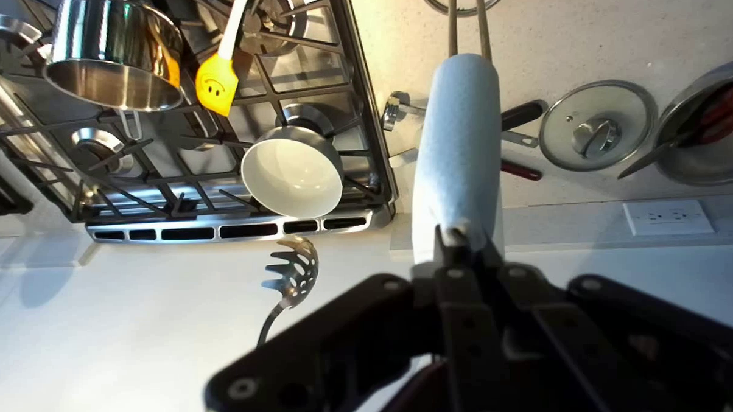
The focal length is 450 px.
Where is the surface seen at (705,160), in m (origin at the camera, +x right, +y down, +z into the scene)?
(0.535, -0.071, 0.693)

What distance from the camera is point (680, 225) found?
30.15 inches

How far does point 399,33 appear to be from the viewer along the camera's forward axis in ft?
2.209

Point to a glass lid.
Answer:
[598,125]

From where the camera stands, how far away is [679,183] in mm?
712

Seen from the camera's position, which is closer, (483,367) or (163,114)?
(483,367)

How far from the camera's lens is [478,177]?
6.66 inches

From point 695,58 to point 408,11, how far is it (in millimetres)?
420

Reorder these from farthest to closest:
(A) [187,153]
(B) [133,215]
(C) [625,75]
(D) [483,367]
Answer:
(B) [133,215]
(A) [187,153]
(C) [625,75]
(D) [483,367]

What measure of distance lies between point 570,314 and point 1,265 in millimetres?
1416

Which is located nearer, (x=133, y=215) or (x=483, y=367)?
(x=483, y=367)

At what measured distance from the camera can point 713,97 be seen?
2.086 feet

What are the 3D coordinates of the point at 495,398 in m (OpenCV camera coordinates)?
(0.021, 0.032, 0.073)

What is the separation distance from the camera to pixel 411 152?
82.1 cm

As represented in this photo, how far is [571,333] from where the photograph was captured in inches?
3.68

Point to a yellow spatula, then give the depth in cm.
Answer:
(217, 83), 72.2 cm

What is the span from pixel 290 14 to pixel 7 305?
95.9 centimetres

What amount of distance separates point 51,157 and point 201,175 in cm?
33.1

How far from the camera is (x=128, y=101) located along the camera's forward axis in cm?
70.4
